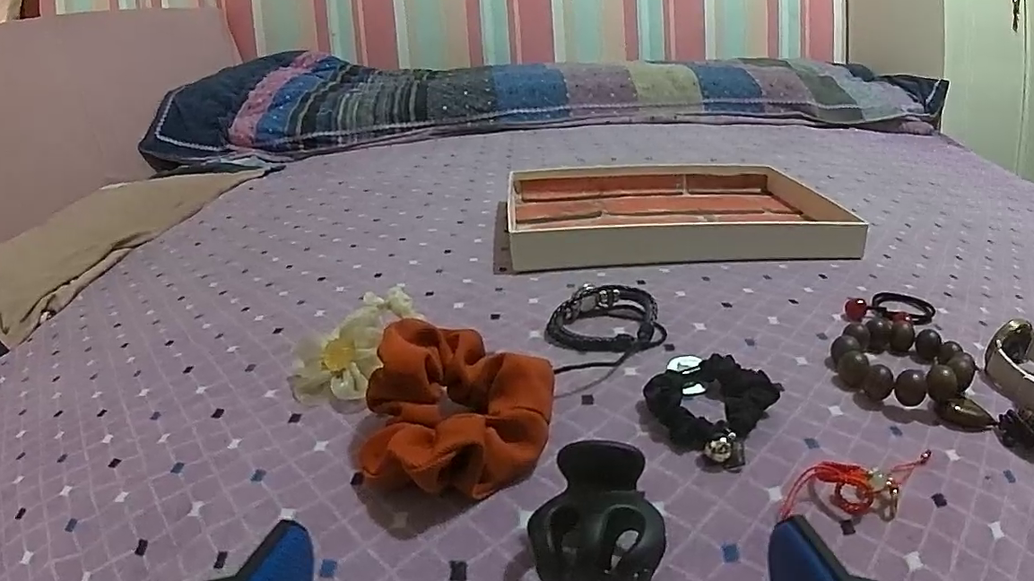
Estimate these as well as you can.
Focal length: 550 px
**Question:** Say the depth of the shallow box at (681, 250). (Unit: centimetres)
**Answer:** The shallow box at (681, 250) sits about 44.4 cm away.

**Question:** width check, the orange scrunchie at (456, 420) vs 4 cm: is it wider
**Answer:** Yep

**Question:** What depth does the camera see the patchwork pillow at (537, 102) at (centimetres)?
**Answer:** I'd say 117.0 cm.

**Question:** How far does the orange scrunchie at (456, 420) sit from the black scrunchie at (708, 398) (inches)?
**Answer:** I get 5.5 in.

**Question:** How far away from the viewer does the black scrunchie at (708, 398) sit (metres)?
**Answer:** It's about 0.281 m away.

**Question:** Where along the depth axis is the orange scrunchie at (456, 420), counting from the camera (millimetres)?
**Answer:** I'd say 213 mm.

